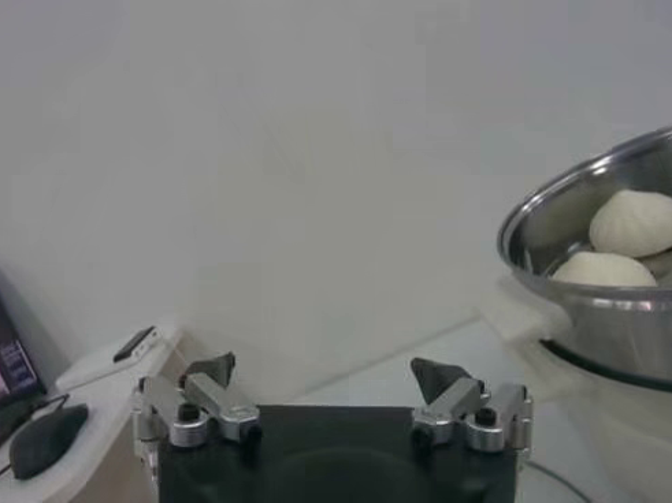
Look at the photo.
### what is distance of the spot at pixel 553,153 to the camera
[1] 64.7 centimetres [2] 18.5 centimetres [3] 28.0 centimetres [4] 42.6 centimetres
1

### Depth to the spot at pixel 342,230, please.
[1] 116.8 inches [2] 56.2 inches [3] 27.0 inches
3

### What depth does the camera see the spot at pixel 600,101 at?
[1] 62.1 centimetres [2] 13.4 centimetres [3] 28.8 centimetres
1

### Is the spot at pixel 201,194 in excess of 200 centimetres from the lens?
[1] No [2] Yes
1

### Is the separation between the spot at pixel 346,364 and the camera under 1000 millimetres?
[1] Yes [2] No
1

